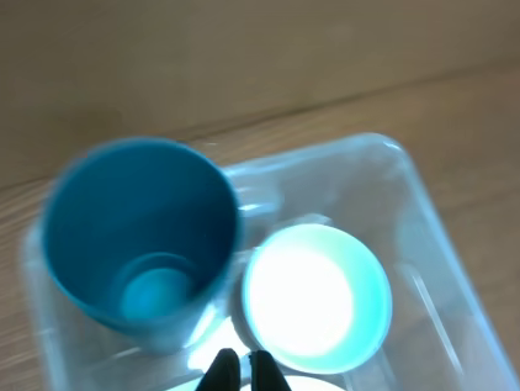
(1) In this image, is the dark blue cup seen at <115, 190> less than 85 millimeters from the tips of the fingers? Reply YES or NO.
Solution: NO
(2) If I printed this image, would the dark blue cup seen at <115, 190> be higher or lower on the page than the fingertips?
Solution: higher
